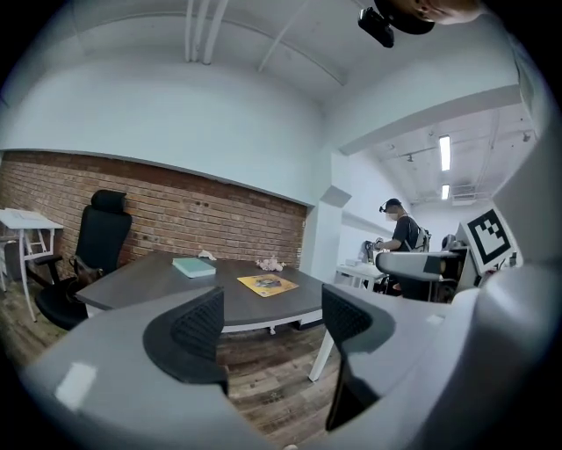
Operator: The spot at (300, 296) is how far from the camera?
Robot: 61.3 centimeters
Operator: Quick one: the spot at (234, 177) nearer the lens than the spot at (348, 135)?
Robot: Yes
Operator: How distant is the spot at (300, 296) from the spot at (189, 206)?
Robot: 105.2 centimeters
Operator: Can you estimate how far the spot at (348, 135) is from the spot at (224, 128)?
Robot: 135.1 centimeters
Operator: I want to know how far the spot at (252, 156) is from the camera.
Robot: 110.7 centimeters
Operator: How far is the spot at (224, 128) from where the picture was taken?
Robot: 97.8 centimeters
